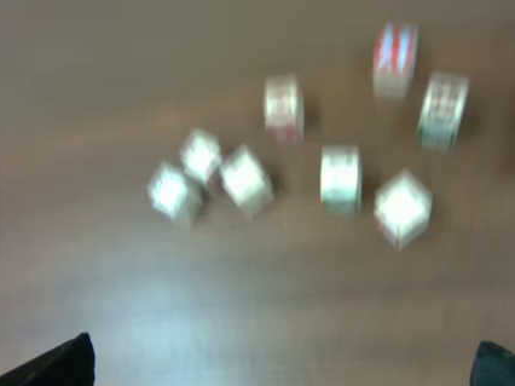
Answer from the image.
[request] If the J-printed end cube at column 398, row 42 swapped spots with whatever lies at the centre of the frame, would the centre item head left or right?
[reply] Right.
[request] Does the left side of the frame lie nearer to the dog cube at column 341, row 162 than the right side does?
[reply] No.
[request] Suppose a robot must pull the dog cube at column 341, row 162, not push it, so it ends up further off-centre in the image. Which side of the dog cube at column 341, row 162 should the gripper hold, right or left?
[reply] Right.
